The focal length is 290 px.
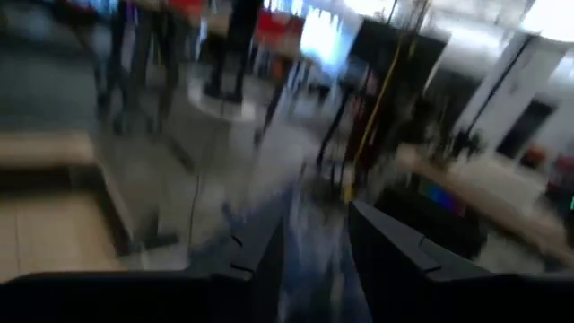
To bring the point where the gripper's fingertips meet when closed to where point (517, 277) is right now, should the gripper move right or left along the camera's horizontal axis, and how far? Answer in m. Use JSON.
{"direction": "right", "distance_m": 0.019}

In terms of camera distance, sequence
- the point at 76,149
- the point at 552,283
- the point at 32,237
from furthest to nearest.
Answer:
the point at 76,149 > the point at 32,237 > the point at 552,283

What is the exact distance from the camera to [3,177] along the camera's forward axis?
0.446 metres

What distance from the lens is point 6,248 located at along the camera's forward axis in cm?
36.9

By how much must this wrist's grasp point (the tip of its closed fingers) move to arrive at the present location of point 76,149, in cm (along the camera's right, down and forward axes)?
(-42.2, -4.5, 44.6)

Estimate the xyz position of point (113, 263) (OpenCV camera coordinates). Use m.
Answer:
(-0.246, 0.140, 0.401)

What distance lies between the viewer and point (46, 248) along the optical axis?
15.21 inches

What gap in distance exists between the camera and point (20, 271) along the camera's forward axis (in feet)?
1.150

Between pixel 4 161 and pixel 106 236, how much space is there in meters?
0.216

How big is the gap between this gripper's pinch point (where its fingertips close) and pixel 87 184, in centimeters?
53.1

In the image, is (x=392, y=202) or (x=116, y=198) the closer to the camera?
(x=116, y=198)

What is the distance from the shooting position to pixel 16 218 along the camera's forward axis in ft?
1.332

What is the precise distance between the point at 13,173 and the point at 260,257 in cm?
58.3

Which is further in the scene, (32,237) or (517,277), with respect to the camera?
(32,237)

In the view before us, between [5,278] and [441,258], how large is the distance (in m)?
0.472

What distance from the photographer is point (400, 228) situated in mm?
79

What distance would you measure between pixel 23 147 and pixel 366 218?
0.642 m

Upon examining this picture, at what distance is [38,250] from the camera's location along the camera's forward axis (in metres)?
0.381

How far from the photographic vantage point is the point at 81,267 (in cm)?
37.8

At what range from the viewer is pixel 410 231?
7.7cm

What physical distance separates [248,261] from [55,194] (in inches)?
21.36

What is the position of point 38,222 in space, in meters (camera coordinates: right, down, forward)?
(-0.363, 0.085, 0.414)

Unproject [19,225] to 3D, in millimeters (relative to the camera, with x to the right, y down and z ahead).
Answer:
(-375, 87, 399)

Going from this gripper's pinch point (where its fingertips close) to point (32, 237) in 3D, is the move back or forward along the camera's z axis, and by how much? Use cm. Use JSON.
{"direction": "forward", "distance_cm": 28.4}

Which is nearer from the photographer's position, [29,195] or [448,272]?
[448,272]

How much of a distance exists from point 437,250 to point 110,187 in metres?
0.568

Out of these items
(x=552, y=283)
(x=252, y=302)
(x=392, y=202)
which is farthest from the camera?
(x=392, y=202)
